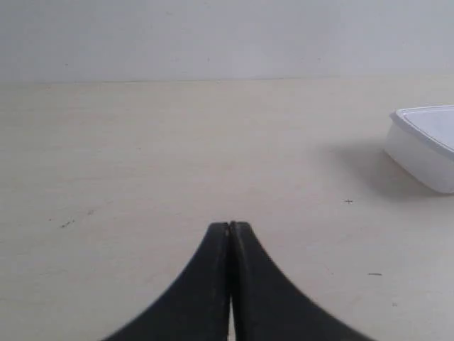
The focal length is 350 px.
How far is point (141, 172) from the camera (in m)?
0.430
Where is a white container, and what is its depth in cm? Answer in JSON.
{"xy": [425, 145], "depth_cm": 45.5}
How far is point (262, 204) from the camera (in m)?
0.404
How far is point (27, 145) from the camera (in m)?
0.450
